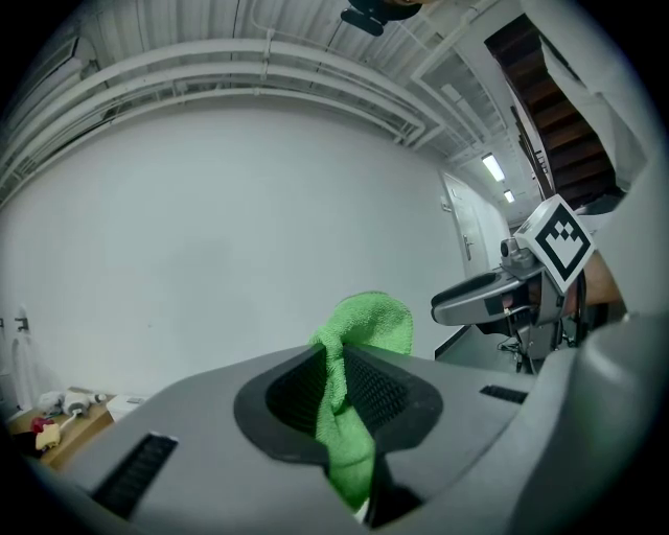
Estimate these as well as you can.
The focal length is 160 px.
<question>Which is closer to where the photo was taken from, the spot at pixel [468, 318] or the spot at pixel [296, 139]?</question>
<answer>The spot at pixel [468, 318]</answer>
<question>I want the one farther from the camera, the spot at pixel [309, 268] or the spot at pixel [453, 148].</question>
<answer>The spot at pixel [453, 148]</answer>
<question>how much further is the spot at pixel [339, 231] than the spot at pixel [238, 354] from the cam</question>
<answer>0.316 m</answer>
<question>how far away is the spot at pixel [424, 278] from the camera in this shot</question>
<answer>1.251 m</answer>
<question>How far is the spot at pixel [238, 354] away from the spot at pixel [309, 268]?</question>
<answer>0.589 m</answer>
